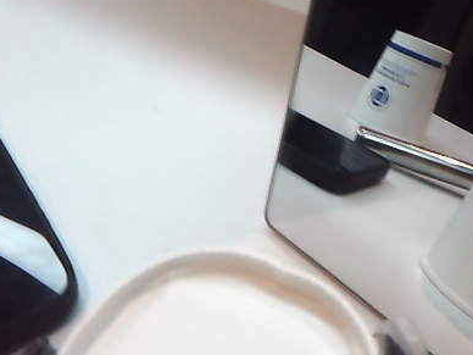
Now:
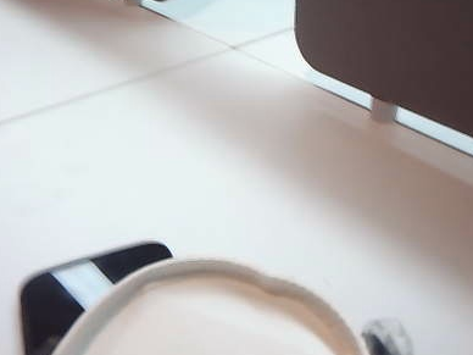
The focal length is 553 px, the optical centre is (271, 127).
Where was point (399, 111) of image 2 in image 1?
out of view
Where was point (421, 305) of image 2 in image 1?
[257, 116]
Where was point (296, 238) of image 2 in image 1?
[134, 75]
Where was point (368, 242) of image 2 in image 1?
[209, 71]
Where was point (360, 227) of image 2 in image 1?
[202, 61]
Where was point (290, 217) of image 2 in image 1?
[129, 59]
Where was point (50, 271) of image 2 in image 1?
out of view
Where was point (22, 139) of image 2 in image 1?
out of view
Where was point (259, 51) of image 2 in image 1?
out of view
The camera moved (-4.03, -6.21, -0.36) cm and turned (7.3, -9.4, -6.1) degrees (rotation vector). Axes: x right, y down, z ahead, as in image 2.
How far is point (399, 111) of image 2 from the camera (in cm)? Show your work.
In image 1: out of view, so can't triangulate
Depth ≈ 47.4 cm
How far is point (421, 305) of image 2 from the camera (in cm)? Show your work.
In image 1: (257, 116)
Lens distortion: small
Corrected for the turn = (257, 116) rotated by (-7.3, 9.4, 6.1) degrees = (346, 190)
Disparity in y = 190 - 305 = -115 px
Pixels from centre = 190 - 127 = 63 px
Depth = (focal length × move down - pixels from centre × move ahead) / disparity = (553 × (-6.21) - 63 × (-0.36)) / (-115) = (-3434.13 - (-22.68)) / (-115) = -3411.45 / (-115) = 29.7 cm
